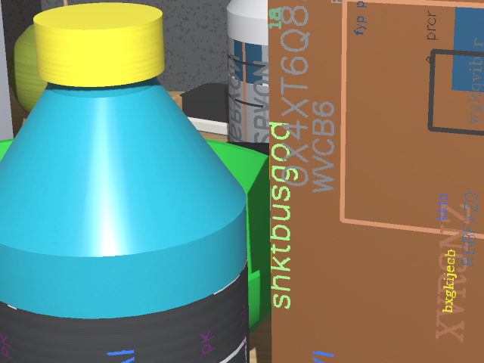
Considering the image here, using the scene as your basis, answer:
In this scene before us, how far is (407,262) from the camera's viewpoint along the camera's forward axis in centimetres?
27.5

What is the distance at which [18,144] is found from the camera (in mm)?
271

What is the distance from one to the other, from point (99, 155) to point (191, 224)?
2.6cm

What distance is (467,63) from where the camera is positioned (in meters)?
0.254

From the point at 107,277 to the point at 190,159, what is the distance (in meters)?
0.035

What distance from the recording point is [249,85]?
57.0 cm

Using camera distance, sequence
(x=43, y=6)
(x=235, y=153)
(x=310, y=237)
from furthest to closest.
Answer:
(x=43, y=6) → (x=235, y=153) → (x=310, y=237)

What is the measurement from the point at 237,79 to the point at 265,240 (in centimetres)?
13.9

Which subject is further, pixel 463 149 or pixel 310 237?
pixel 310 237

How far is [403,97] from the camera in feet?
0.859

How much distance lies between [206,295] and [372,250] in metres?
0.042

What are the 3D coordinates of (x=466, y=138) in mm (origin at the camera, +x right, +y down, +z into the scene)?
(51, -10, 260)

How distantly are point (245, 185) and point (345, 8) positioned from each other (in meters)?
0.225

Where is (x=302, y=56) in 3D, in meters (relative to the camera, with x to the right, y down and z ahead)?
(0.014, -0.029, 0.267)

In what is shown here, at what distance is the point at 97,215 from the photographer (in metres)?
0.255

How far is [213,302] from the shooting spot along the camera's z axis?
270mm

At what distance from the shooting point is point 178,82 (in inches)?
41.56

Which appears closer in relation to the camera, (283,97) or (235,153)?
(283,97)

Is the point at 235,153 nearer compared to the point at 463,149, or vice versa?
the point at 463,149

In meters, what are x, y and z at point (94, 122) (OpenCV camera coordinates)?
(-0.033, -0.013, 0.261)

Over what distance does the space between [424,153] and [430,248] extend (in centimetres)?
2.4

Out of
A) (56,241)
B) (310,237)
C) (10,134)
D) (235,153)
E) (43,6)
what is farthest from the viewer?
(43,6)

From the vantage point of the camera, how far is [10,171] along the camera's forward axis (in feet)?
0.879
